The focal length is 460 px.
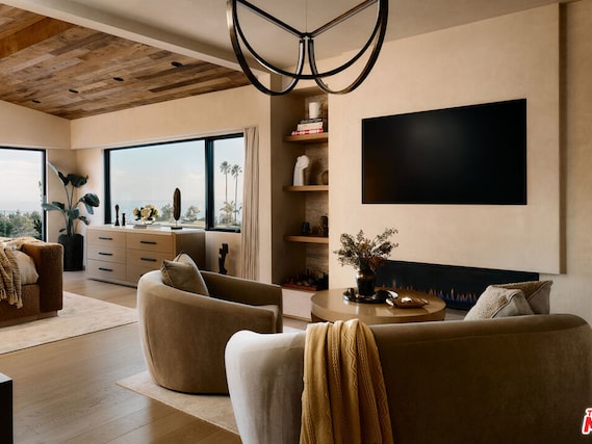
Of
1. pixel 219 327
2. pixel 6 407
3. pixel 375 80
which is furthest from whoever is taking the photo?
pixel 375 80

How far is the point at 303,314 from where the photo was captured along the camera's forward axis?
478 centimetres

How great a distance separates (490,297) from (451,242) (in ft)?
6.37

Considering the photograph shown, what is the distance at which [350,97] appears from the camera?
4410 mm

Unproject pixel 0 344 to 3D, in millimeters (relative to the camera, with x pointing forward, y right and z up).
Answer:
(3895, -2472, -1027)

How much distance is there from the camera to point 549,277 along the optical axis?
3.43 m

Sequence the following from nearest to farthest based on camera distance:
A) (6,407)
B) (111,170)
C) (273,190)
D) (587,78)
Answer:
(6,407) < (587,78) < (273,190) < (111,170)

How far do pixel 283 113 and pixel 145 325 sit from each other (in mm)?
2966

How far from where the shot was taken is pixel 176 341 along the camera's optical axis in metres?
2.82

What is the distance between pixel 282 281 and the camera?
5.11m

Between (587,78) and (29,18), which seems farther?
(29,18)

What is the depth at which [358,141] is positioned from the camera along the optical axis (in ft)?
14.4

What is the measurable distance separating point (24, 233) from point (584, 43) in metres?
8.15

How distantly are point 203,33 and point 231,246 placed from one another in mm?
2731

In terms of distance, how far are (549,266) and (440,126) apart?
1388 mm

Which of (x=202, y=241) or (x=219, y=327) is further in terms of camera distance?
(x=202, y=241)

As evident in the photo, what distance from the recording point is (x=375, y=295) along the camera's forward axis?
3138mm

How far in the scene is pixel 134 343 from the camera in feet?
12.9

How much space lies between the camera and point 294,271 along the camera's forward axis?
5266 millimetres

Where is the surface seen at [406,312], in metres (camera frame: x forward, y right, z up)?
(2.79, 0.67, -0.55)

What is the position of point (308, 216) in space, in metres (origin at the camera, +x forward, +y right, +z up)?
(5.38, 0.15, 0.06)

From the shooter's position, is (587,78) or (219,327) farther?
(587,78)

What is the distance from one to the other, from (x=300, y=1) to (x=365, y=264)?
194 centimetres
